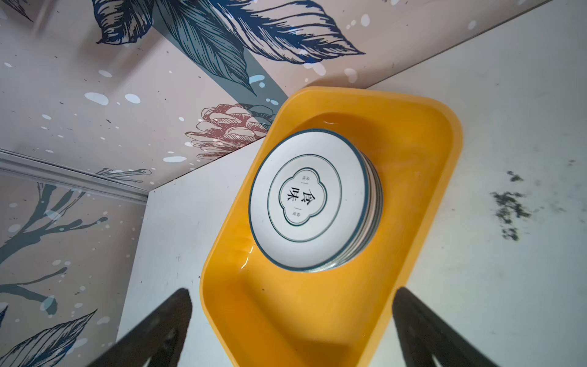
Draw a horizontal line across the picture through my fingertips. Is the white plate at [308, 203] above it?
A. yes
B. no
A. yes
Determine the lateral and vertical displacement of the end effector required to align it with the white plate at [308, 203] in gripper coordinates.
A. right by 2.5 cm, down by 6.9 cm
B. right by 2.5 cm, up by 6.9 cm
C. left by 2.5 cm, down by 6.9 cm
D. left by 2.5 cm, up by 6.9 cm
A. right by 2.5 cm, down by 6.9 cm
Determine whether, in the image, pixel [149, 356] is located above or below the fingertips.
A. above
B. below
B. below
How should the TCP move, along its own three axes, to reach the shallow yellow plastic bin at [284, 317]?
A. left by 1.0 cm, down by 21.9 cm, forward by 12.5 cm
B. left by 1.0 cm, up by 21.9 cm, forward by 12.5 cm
A. left by 1.0 cm, down by 21.9 cm, forward by 12.5 cm
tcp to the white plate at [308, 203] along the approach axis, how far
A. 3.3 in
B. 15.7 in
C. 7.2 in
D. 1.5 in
C. 7.2 in
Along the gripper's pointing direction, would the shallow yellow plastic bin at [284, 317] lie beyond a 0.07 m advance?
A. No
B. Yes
B. Yes
